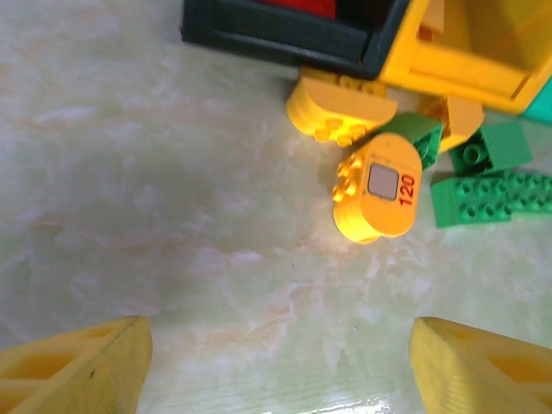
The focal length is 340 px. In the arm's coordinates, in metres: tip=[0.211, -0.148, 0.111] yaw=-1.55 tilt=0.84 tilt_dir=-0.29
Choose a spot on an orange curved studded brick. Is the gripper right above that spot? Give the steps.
Orange curved studded brick: pixel (376, 193)
Spot straight below the gripper: (223, 307)
Error right in the image ≈ 0.077 m
Error up in the image ≈ 0.062 m
Image right, in the arm's axes = (cos(yaw), sin(yaw)) = (cos(-1.55), sin(-1.55)) = (0.021, -1.000)
Image up, in the arm's axes = (-sin(yaw), cos(yaw)) = (1.000, 0.021)
Move = error right * image right + error up * image up = 0.077 * (0.021, -1.000) + 0.062 * (1.000, 0.021) = (0.064, -0.076) m
New position = tip + move = (0.211, -0.148) + (0.064, -0.076) = (0.275, -0.224) m
Distance to move = sqrt(0.064^2 + (-0.076)^2) = 0.099 m
Lined up (within 0.02 m)? 0.099 >= 0.02, so no
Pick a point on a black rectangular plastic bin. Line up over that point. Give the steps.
Black rectangular plastic bin: pixel (351, 47)
Spot straight below the gripper: (223, 307)
Error right in the image ≈ 0.060 m
Error up in the image ≈ 0.148 m
Image right, in the arm's axes = (cos(yaw), sin(yaw)) = (cos(-1.55), sin(-1.55)) = (0.021, -1.000)
Image up, in the arm's axes = (-sin(yaw), cos(yaw)) = (1.000, 0.021)
Move = error right * image right + error up * image up = 0.060 * (0.021, -1.000) + 0.148 * (1.000, 0.021) = (0.149, -0.057) m
New position = tip + move = (0.211, -0.148) + (0.149, -0.057) = (0.360, -0.205) m
Distance to move = sqrt(0.149^2 + (-0.057)^2) = 0.160 m
Already lined up (within 0.02 m)? 0.160 >= 0.02, so no
